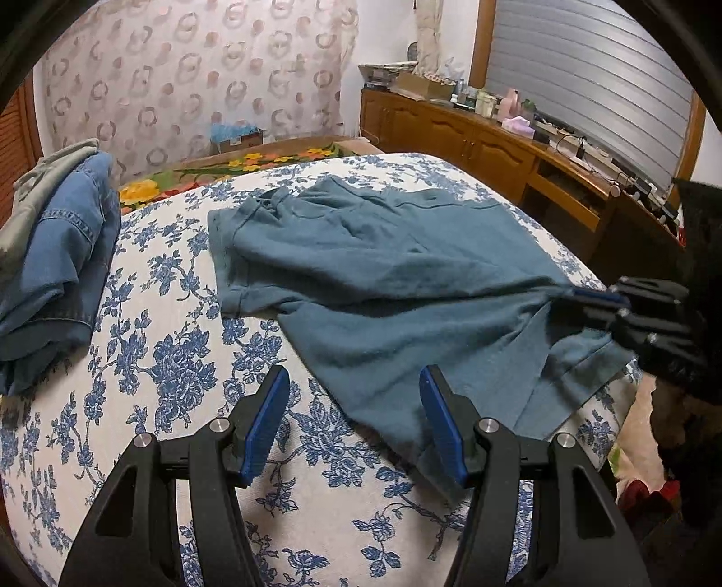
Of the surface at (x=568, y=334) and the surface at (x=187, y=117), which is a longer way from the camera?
the surface at (x=187, y=117)

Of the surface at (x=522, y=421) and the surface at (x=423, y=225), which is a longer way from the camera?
the surface at (x=423, y=225)

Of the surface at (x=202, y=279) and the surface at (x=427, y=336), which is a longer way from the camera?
the surface at (x=202, y=279)

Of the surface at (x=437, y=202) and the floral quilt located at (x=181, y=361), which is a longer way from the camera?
the surface at (x=437, y=202)

